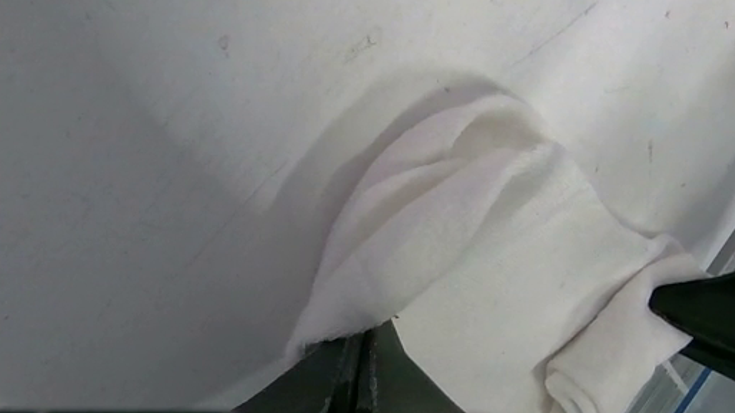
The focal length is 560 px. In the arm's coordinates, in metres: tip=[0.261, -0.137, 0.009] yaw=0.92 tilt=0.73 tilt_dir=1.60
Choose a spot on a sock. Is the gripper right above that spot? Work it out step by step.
Sock: at (477, 260)
Where the gripper would land: (358, 308)
Gap right in the image ≈ 0.042 m
Gap up in the image ≈ 0.003 m
Image right, in the arm's axes = (cos(yaw), sin(yaw)) = (cos(0.92), sin(0.92)) = (0.606, 0.796)
Image up, in the arm's axes = (-sin(yaw), cos(yaw)) = (-0.796, 0.606)
Move = gap right * image right + gap up * image up = 0.042 * (0.606, 0.796) + 0.003 * (-0.796, 0.606) = (0.023, 0.035) m
New position = tip + move = (0.261, -0.137) + (0.023, 0.035) = (0.284, -0.102) m
Distance to move = sqrt(0.023^2 + 0.035^2) = 0.042 m
Lined up (within 0.02 m)? 0.042 >= 0.02, so no
